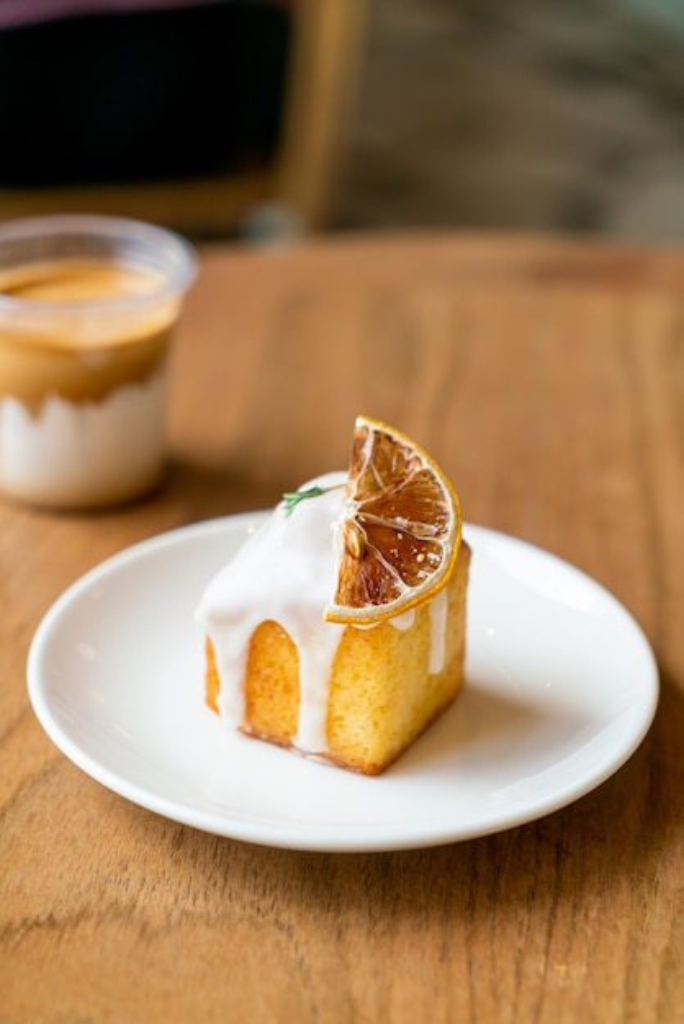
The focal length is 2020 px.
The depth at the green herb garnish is 52.7 cm.
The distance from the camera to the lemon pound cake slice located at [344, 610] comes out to 48.9 cm.
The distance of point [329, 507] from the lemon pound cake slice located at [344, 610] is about 4.3 cm.
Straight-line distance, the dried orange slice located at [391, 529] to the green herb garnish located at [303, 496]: 3.0 cm.
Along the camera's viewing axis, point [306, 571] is 50.7 cm out.
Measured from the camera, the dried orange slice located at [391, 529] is 50.9 cm away.
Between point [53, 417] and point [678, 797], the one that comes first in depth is point [678, 797].
